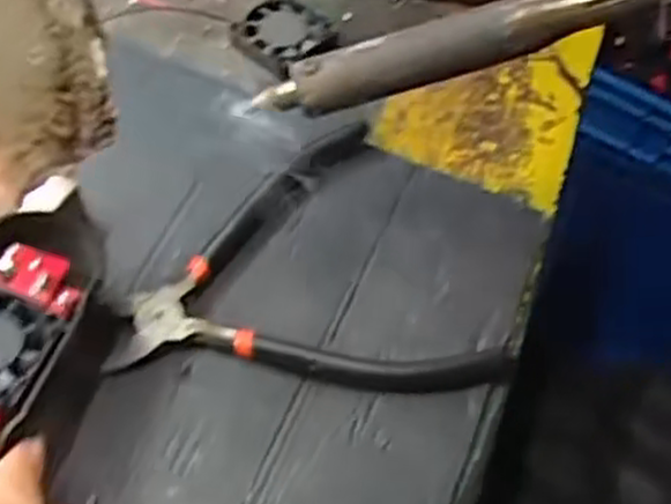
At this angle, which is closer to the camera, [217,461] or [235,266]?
[217,461]

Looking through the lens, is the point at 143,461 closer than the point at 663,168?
Yes

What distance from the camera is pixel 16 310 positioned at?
30.7 centimetres

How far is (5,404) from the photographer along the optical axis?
0.28 meters

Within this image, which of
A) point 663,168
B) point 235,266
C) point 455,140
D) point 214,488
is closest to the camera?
point 214,488

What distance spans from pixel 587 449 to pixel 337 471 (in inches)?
8.07

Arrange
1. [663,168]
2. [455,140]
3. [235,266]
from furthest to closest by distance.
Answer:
[663,168] > [455,140] > [235,266]

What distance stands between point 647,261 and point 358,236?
0.81 m

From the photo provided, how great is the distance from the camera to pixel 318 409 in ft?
1.11

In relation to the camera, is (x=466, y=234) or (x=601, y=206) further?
(x=601, y=206)

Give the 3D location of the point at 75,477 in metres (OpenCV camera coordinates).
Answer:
(-0.090, 0.078, 0.311)

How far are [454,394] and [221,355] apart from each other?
92mm

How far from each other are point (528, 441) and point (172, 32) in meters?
0.28

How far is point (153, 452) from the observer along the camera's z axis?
0.32 m

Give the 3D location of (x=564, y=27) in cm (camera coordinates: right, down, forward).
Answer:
(7.5, -7.4, 28.8)

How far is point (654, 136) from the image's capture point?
104.6cm

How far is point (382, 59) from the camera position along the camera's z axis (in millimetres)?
296

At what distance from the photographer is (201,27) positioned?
440 millimetres

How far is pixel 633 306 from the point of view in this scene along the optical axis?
1110 mm

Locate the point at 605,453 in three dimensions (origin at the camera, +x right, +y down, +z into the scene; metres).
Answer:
(0.144, 0.107, 0.473)

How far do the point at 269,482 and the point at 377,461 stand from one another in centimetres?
4.0

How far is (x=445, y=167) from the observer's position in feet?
1.34

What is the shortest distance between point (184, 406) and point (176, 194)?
0.606 ft
